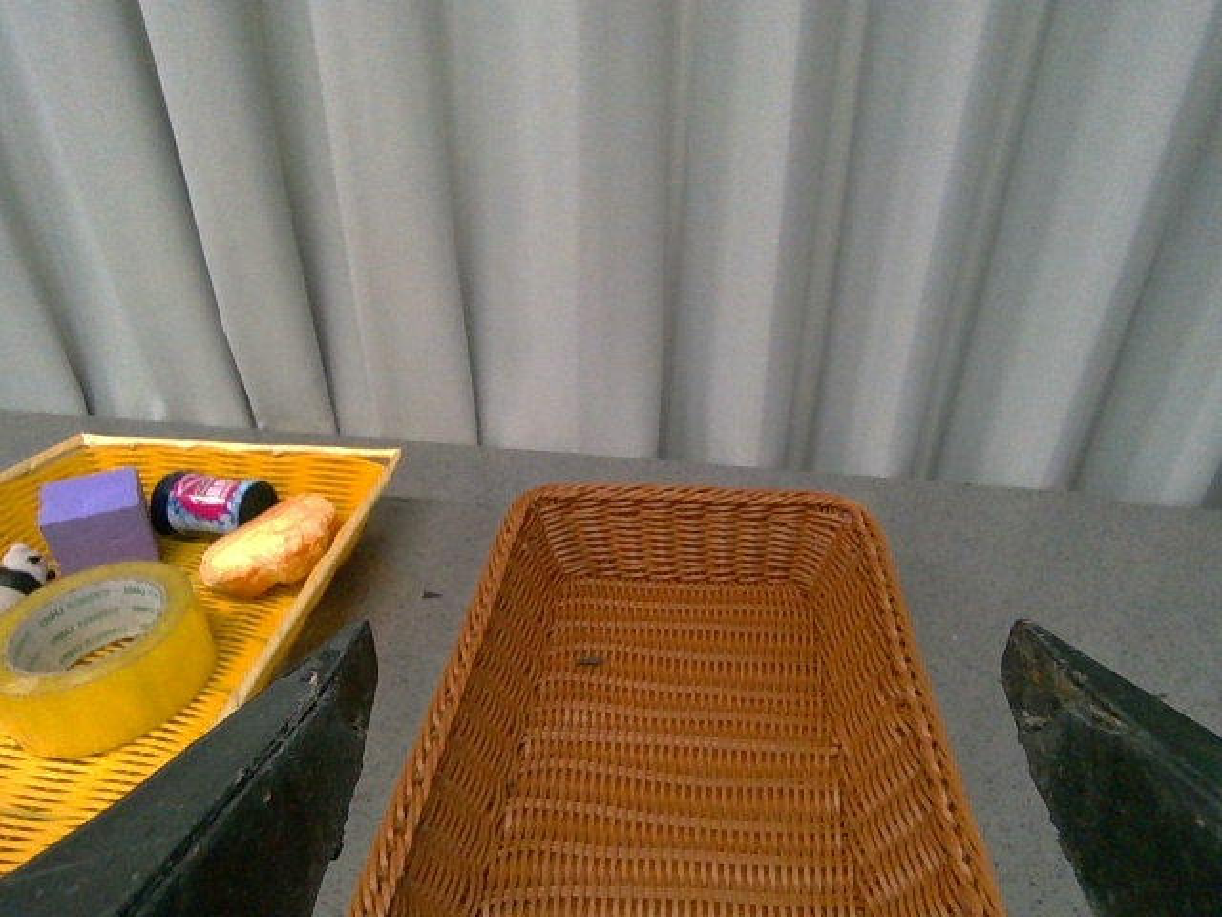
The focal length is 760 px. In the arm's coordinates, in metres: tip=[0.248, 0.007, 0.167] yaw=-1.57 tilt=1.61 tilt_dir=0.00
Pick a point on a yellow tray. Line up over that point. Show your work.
Yellow tray: at (48, 797)
Where the gripper would land: below the picture
Offset right in the picture ~ -0.307 m
Offset up in the picture ~ 0.187 m
Picture right, in the arm's axes = (cos(yaw), sin(yaw)) = (cos(-1.57), sin(-1.57)) = (0.001, -1.000)
Picture up, in the arm's axes = (-sin(yaw), cos(yaw)) = (1.000, 0.001)
Move = offset right * picture right + offset up * picture up = -0.307 * (0.001, -1.000) + 0.187 * (1.000, 0.001) = (0.187, 0.307) m
Target = tip + move = (0.248, 0.007) + (0.187, 0.307) = (0.435, 0.314) m
Length of the move = sqrt(0.187**2 + 0.307**2) = 0.359 m
Lined up before the move (within 0.02 m)? 0.359 >= 0.02, so no
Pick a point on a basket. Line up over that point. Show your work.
Basket: at (680, 721)
Where the gripper would land: below the picture
Offset right in the picture ~ 0.022 m
Offset up in the picture ~ 0.230 m
Picture right, in the arm's axes = (cos(yaw), sin(yaw)) = (cos(-1.57), sin(-1.57)) = (0.001, -1.000)
Picture up, in the arm's axes = (-sin(yaw), cos(yaw)) = (1.000, 0.001)
Move = offset right * picture right + offset up * picture up = 0.022 * (0.001, -1.000) + 0.230 * (1.000, 0.001) = (0.230, -0.022) m
Target = tip + move = (0.248, 0.007) + (0.230, -0.022) = (0.478, -0.015) m
Length of the move = sqrt(0.230**2 + (-0.022)**2) = 0.231 m
Lined up before the move (within 0.02 m)? 0.231 >= 0.02, so no
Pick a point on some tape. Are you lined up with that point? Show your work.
Tape: at (62, 711)
Where the gripper would land: below the picture
Offset right in the picture ~ -0.302 m
Offset up in the picture ~ 0.209 m
Picture right, in the arm's axes = (cos(yaw), sin(yaw)) = (cos(-1.57), sin(-1.57)) = (0.001, -1.000)
Picture up, in the arm's axes = (-sin(yaw), cos(yaw)) = (1.000, 0.001)
Move = offset right * picture right + offset up * picture up = -0.302 * (0.001, -1.000) + 0.209 * (1.000, 0.001) = (0.209, 0.302) m
Target = tip + move = (0.248, 0.007) + (0.209, 0.302) = (0.457, 0.309) m
Length of the move = sqrt(0.209**2 + 0.302**2) = 0.367 m
Lined up (within 0.02 m)? 0.367 >= 0.02, so no
